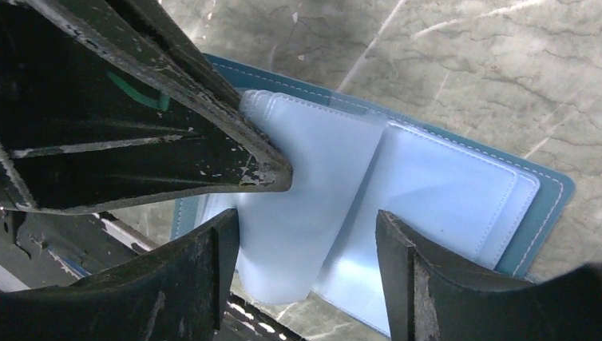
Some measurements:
Along the viewing direction, how far away is the point at x=252, y=326?
=> Estimated at 21.4 cm.
Estimate the camera's range to the lifted sleeve at x=312, y=218.
=> I'd say 13.7 cm.
What depth does the camera see the point at x=135, y=94 at?
=> Its depth is about 10.1 cm.
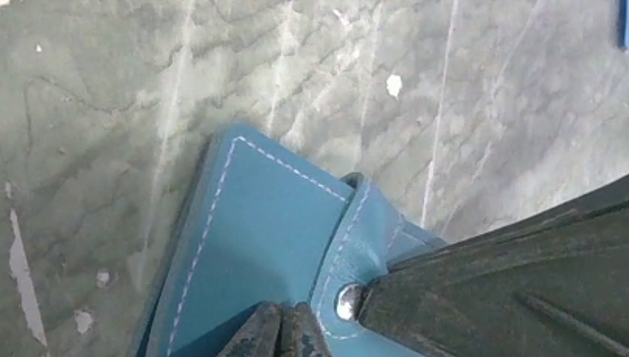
Along the viewing direction, how far away is the card holder at x=249, y=225?
=> Estimated at 14.2 cm.
Estimate the camera's range to the point at x=222, y=151.
=> I'd say 14.0 cm.
What depth does the camera see the point at x=331, y=326 at?
=> Its depth is about 16.0 cm.
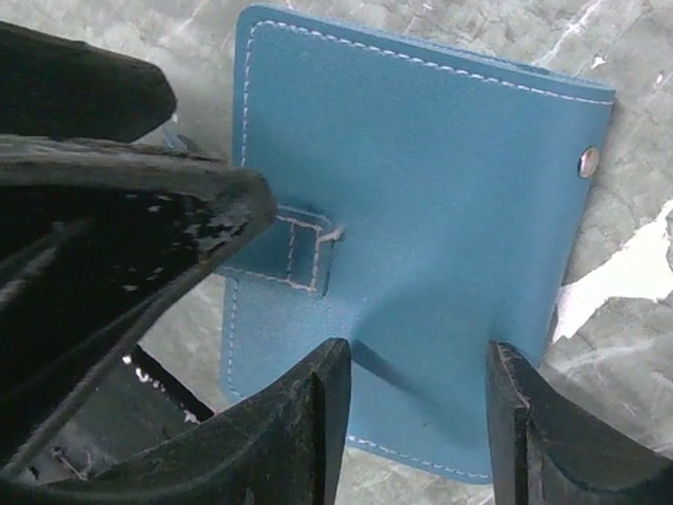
Along the viewing direction, how far away is the teal card holder at x=425, y=196?
=> Estimated at 13.9 cm.
Estimate the camera's range to the metal stud at x=589, y=163.
=> I'd say 13.0 cm.
What depth does the camera see the point at x=562, y=436 at?
=> Its depth is about 8.1 cm.
